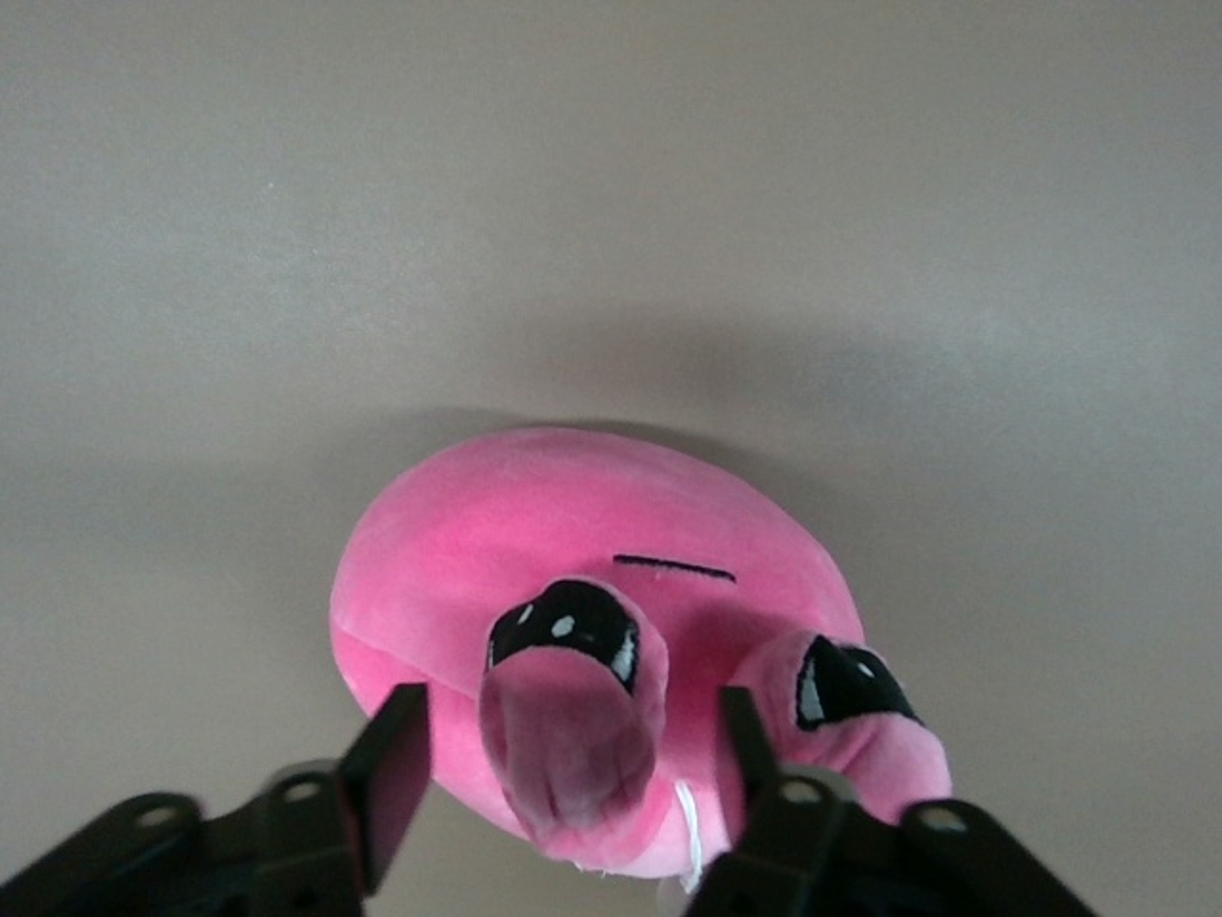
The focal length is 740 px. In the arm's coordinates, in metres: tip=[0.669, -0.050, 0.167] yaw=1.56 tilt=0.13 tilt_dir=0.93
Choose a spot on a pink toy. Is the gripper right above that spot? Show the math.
Pink toy: pixel (575, 583)
Spot straight below the gripper: (570, 746)
Gap right in the image: about 0.003 m
Gap up in the image: about 0.032 m
Image right, in the arm's axes = (cos(yaw), sin(yaw)) = (cos(1.56), sin(1.56)) = (0.011, 1.000)
Image up, in the arm's axes = (-sin(yaw), cos(yaw)) = (-1.000, 0.011)
Move = gap right * image right + gap up * image up = 0.003 * (0.011, 1.000) + 0.032 * (-1.000, 0.011) = (-0.032, 0.003) m
New position = tip + move = (0.669, -0.050) + (-0.032, 0.003) = (0.637, -0.047) m
Length of the move = sqrt((-0.032)^2 + 0.003^2) = 0.032 m
Lined up (within 0.02 m)? 0.032 >= 0.02, so no
